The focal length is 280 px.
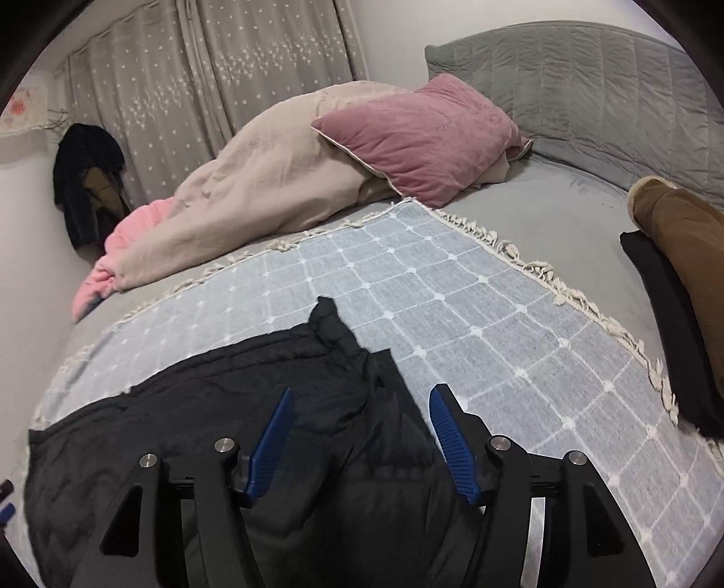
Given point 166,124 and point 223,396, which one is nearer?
point 223,396

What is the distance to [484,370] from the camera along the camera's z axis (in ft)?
0.798

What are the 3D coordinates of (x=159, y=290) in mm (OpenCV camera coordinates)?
(-500, -63, 549)

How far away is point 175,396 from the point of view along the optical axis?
0.781ft

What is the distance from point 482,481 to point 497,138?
2.929ft

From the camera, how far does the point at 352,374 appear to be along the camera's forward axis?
0.765ft

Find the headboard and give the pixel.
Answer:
(588, 81)

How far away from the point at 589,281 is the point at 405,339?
294 mm

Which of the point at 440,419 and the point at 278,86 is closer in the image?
the point at 440,419

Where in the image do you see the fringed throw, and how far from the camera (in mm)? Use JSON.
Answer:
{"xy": [452, 316], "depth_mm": 309}

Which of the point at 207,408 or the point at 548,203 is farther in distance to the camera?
the point at 548,203

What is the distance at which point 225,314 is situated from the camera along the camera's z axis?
1.327ft

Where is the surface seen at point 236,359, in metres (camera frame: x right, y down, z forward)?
(-0.133, 0.047, 0.270)

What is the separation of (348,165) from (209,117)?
1.658m

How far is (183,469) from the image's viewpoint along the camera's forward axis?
0.063 metres

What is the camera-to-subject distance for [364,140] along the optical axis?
59.8cm

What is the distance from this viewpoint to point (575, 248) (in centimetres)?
37.2

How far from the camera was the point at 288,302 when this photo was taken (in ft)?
1.291

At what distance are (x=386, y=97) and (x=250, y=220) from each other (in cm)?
53.9
